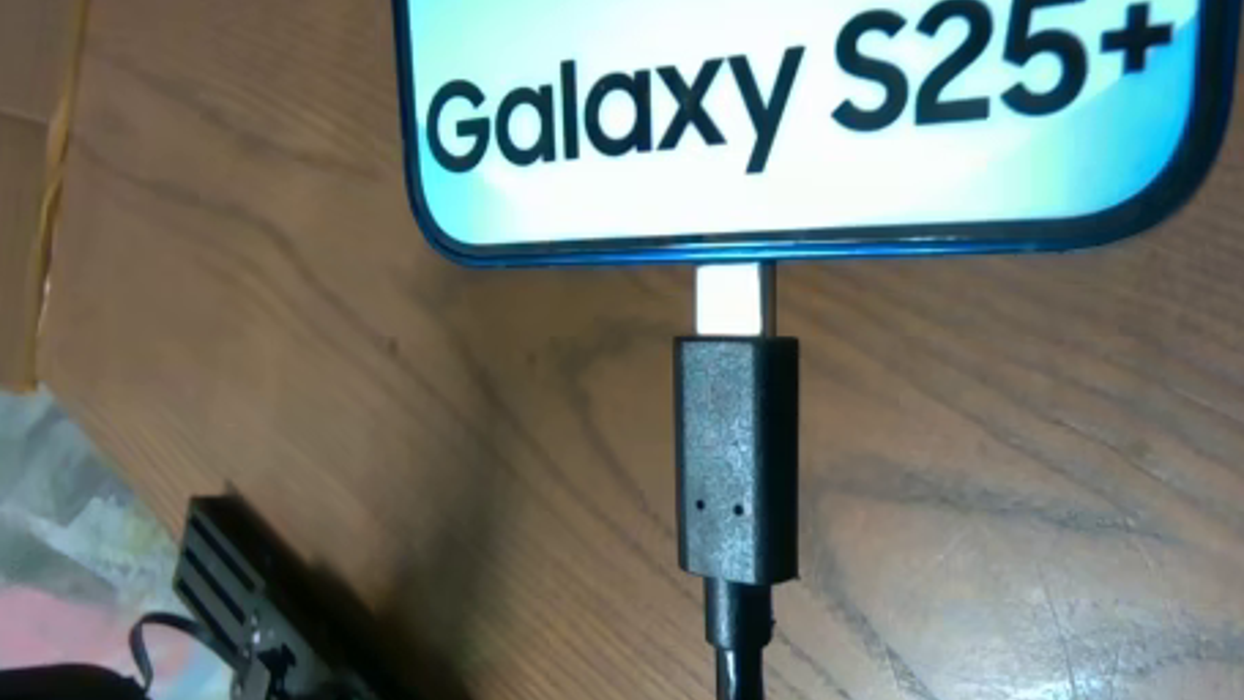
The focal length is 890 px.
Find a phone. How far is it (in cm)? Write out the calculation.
Position in the image: (654, 124)
Endpoints: (403, 125), (1223, 125)
Size in the image = 1223 - 403 = 820 px
Actual size ≈ 7.1 cm
Distance = focal length × actual size / size in the image = 890 × 7.1 / 820 = 7.7 cm
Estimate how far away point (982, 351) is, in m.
0.23
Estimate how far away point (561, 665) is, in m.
0.34
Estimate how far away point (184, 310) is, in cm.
53.6
